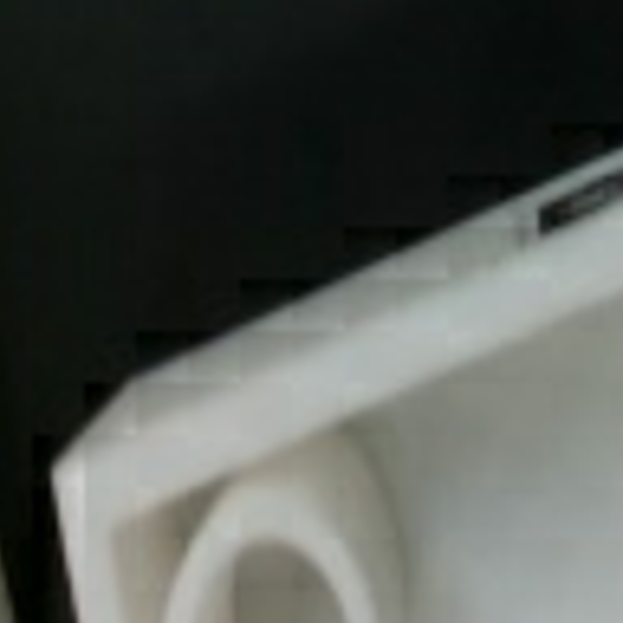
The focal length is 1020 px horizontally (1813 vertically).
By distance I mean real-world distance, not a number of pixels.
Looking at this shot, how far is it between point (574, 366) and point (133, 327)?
0.075 m

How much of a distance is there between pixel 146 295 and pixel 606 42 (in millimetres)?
82

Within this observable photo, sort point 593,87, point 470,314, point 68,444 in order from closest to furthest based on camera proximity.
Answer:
point 470,314
point 593,87
point 68,444

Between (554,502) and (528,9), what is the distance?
4.6 centimetres

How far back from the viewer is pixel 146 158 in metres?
0.179

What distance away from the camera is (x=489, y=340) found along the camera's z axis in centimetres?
14.1

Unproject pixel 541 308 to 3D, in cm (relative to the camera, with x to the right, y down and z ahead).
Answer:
(3.2, 0.0, 13.9)

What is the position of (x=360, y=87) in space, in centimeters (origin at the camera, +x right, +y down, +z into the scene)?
(0.8, -2.1, 17.0)

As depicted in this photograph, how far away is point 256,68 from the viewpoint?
0.569 feet

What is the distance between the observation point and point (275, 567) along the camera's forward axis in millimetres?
178

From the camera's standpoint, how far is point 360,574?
148mm

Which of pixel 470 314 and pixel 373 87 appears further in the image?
pixel 373 87

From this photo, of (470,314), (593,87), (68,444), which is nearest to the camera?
(470,314)

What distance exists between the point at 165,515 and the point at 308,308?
0.096 ft

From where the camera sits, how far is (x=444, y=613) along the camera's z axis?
6.81 inches

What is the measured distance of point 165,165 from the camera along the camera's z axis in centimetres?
17.8

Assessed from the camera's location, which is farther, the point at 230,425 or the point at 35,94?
the point at 35,94

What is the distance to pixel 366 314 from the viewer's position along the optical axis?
0.489 feet

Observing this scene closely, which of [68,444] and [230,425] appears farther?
[68,444]

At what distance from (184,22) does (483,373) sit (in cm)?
6.0

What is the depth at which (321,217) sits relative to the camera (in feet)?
0.570

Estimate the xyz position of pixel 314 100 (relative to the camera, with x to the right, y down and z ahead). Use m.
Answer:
(0.000, -0.020, 0.172)
